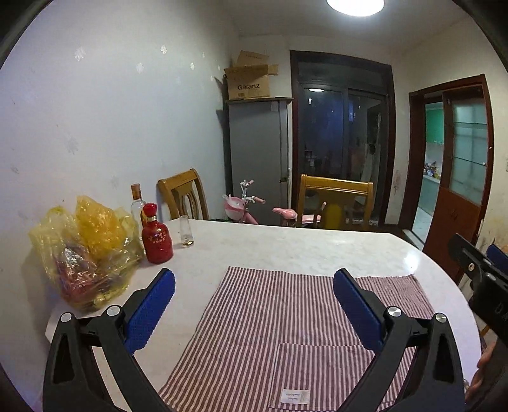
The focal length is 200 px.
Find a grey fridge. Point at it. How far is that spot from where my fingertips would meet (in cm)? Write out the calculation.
Where the fingertips would meet: pixel (252, 265), depth ≈ 13.1 cm
Grey fridge: pixel (259, 155), depth ≈ 187.3 cm
Ahead = object depth − fingertip depth = 187.3 − 13.1 = 174.2 cm
Right of the fingertips ≈ 6.0 cm
Down from the fingertips ≈ -61.1 cm
Total distance = √(ahead² + right² + down²) = √(174.2² + 6.0² + (-61.1)²) = 184.7 cm
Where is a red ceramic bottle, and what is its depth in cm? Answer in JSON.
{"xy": [157, 238], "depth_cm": 56.8}
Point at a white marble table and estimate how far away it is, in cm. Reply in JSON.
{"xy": [285, 247], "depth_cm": 68.9}
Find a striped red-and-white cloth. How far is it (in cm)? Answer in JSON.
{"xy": [270, 326], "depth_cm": 37.4}
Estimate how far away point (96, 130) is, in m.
0.516
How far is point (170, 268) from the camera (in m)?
0.565
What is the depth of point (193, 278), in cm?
53.0
